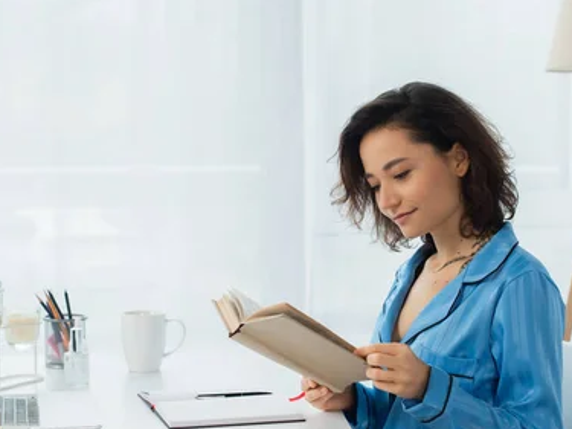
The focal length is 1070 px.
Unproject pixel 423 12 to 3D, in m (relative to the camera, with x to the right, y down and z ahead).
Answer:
(0.39, -0.57, 3.05)

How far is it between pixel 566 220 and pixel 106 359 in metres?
1.60

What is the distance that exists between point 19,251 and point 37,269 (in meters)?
0.07

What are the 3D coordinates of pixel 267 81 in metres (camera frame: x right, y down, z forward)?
(-0.05, -0.36, 2.95)

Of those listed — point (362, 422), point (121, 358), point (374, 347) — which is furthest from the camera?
point (121, 358)

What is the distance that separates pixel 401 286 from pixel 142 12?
4.53 feet

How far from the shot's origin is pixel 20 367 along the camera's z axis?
82.1 inches

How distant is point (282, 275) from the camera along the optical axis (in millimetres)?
2985

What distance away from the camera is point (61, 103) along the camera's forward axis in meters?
2.82

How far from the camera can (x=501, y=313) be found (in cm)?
149

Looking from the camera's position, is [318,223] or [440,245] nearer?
[440,245]

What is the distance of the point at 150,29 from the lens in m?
2.87

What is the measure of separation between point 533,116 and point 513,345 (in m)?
1.85

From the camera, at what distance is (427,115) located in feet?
5.42

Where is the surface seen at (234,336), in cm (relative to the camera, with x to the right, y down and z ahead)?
(-7, 16, 138)

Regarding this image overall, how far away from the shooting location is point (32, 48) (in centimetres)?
280

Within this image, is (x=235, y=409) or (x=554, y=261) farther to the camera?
(x=554, y=261)

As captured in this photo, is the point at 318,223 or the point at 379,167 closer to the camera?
the point at 379,167

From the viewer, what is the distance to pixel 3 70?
2777mm

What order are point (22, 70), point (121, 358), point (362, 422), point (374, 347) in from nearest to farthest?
1. point (374, 347)
2. point (362, 422)
3. point (121, 358)
4. point (22, 70)

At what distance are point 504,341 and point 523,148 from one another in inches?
71.6

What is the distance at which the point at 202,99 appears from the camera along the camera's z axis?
292 cm

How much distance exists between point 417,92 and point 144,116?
1344 mm
